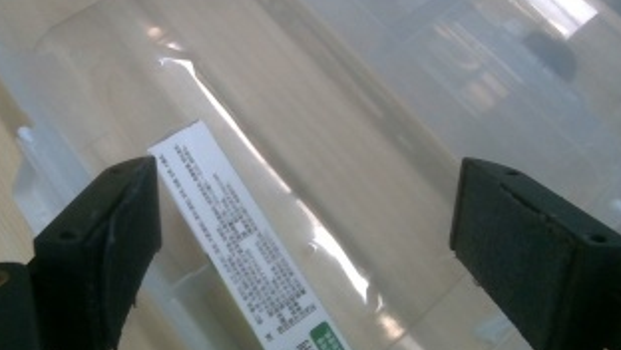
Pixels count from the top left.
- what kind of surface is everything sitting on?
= it looks like a light wood-coloured surface.
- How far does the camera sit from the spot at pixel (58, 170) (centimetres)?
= 16.6
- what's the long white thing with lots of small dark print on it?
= it looks like a small, narrow product carton with a bit of green at one end.
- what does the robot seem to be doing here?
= picking or placing an item in a clear bin
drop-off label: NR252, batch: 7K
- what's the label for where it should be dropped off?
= NR252
